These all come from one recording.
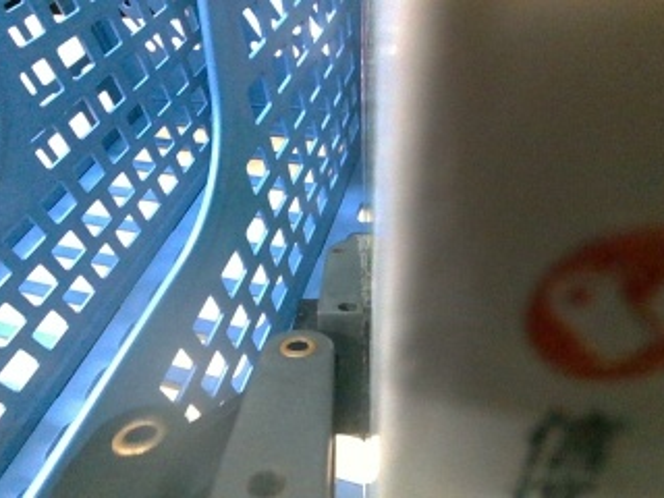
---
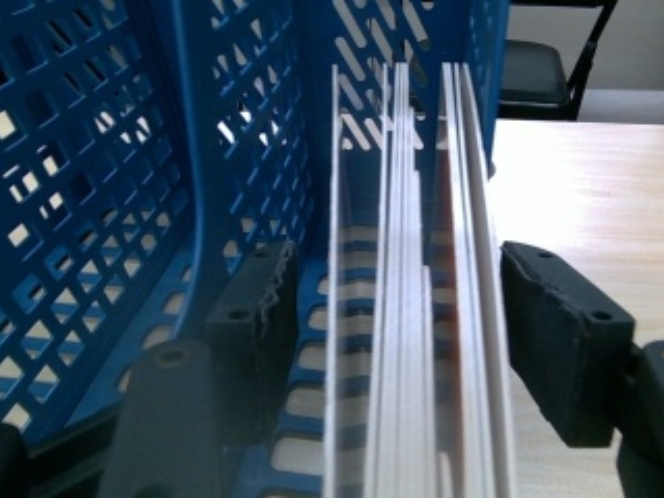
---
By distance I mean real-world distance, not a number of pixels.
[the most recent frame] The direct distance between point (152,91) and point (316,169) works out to 10.0 centimetres.
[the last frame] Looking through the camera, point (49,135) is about 18.5 centimetres away.
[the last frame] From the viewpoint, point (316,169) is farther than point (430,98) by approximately 4.2 centimetres.
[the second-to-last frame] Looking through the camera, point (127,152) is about 21.1 centimetres away.
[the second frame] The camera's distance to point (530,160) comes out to 35.2 centimetres.
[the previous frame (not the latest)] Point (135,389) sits 10.2 centimetres from the camera.
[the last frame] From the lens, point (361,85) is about 24.2 centimetres away.
